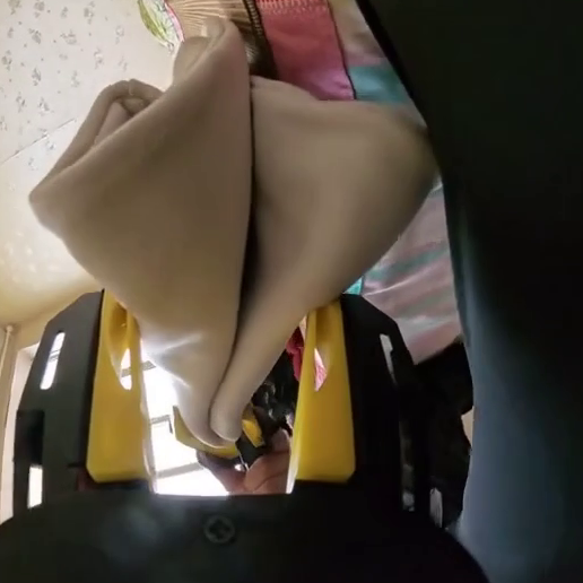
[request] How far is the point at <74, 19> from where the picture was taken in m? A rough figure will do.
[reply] The z-distance from the camera to the point at <74, 19> is 1.0 m.
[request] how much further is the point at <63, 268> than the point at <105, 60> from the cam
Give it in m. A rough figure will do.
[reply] Measured from the camera, the point at <63, 268> sits behind the point at <105, 60> by 0.9 m.
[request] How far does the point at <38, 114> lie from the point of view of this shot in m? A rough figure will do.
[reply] In this image, the depth of the point at <38, 114> is roughly 1.2 m.
